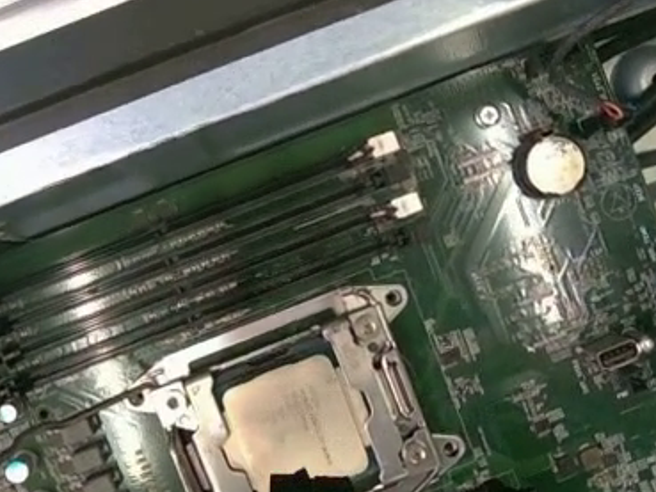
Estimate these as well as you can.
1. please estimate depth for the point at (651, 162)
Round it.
It's roughly 27 centimeters from the lens.
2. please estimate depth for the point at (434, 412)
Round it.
It's roughly 25 centimeters from the lens.
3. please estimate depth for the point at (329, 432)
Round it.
It's roughly 24 centimeters from the lens.
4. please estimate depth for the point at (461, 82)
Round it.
It's roughly 25 centimeters from the lens.
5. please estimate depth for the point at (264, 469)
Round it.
It's roughly 24 centimeters from the lens.
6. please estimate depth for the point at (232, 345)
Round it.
It's roughly 24 centimeters from the lens.
